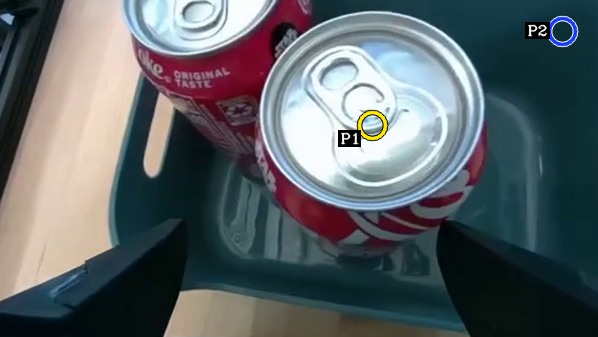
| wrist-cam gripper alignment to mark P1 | Right by 1.7 centimeters and up by 3.5 centimeters. |
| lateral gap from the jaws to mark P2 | Right by 12.3 centimeters. |
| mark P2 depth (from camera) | 16.6 centimeters. |
